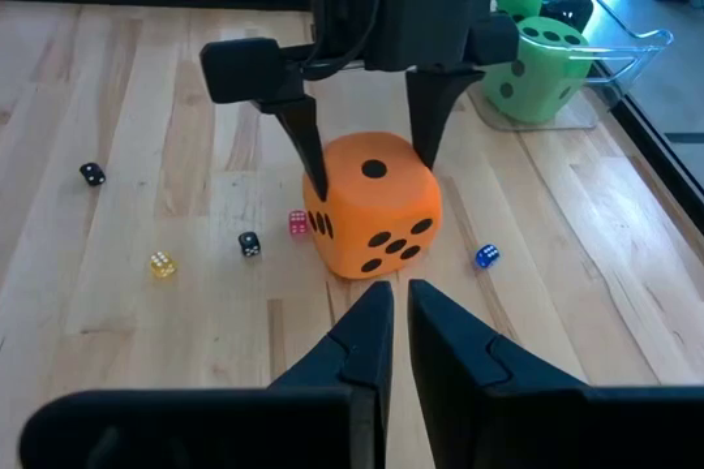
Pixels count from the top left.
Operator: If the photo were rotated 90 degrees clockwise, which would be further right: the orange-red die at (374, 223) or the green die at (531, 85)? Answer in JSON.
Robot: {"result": "the green die"}
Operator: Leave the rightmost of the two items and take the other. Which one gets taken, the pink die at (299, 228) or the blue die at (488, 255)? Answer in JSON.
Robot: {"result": "the pink die"}
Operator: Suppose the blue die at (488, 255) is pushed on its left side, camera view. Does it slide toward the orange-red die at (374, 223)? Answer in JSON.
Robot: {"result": "no"}
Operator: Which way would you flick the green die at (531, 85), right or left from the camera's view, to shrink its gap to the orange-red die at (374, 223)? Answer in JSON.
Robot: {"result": "left"}
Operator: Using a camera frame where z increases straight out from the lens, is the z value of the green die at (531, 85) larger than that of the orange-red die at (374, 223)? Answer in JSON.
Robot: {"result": "yes"}
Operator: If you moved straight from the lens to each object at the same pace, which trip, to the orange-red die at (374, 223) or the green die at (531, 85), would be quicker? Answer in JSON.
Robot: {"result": "the orange-red die"}
